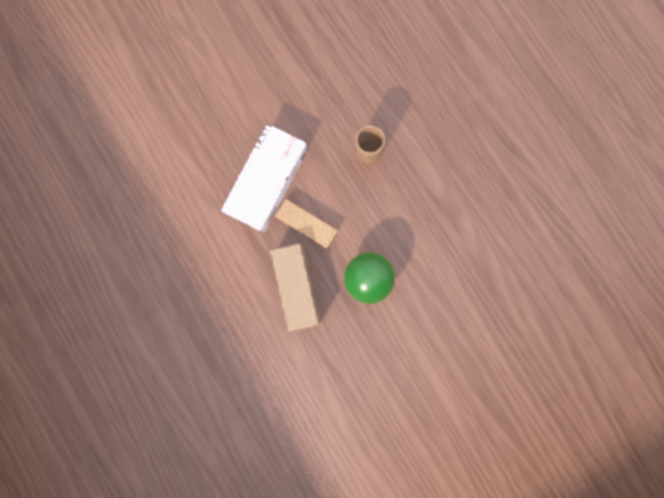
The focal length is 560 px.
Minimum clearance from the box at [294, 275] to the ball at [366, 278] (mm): 37
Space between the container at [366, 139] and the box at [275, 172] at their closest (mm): 57
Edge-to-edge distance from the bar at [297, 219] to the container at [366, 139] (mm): 86
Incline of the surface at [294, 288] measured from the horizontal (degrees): 0
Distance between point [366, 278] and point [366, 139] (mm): 172
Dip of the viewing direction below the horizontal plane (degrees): 85
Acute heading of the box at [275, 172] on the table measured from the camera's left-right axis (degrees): 63
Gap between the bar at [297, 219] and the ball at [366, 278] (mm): 32
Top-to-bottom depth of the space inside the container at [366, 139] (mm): 48
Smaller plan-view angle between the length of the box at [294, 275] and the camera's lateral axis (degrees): 77
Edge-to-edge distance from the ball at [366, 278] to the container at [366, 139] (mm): 106
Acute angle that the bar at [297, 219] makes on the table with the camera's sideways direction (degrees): 32
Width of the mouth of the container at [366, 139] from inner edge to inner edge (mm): 29
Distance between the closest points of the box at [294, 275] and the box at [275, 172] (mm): 27
